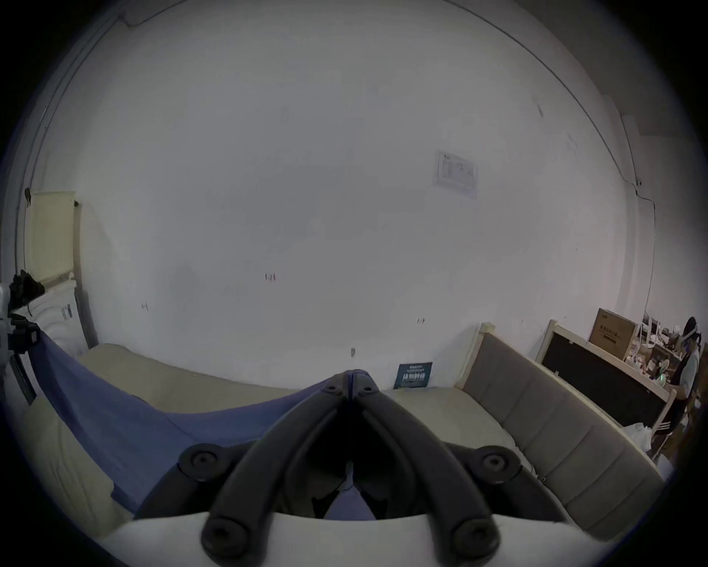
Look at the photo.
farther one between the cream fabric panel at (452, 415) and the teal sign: The teal sign
